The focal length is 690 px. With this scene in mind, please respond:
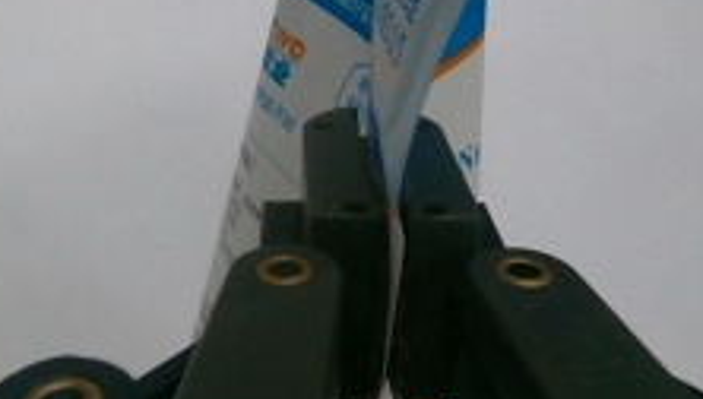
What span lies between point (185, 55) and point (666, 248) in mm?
226

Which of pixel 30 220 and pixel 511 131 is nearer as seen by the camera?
pixel 30 220

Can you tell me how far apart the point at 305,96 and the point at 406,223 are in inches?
2.99

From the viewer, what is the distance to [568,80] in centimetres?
36.4

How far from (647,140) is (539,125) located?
0.197 ft

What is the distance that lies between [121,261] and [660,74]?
0.314 meters

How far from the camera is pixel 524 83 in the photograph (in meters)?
0.351

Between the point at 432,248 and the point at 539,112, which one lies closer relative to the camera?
the point at 432,248

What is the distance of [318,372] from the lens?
0.063 meters

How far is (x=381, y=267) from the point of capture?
0.289 feet

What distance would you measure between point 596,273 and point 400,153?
21.4 centimetres

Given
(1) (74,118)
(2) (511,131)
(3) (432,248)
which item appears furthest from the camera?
(2) (511,131)

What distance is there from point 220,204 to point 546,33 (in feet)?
0.749

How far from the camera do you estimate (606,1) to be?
43.0 centimetres

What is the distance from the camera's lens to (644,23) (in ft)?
1.392

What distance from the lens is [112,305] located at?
21.5 cm

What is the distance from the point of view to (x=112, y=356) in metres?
0.205

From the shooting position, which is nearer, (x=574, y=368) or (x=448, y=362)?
(x=574, y=368)

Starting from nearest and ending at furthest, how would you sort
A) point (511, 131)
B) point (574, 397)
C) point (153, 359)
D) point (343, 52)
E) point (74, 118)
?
point (574, 397)
point (343, 52)
point (153, 359)
point (74, 118)
point (511, 131)

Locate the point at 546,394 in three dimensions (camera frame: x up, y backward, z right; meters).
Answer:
(-0.017, -0.061, 0.017)

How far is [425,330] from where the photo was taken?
0.287 feet

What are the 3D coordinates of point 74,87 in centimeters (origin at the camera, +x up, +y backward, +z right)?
(4.5, -26.6, -11.0)

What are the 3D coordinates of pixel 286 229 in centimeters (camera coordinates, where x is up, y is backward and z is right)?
(-0.4, -9.8, -0.9)
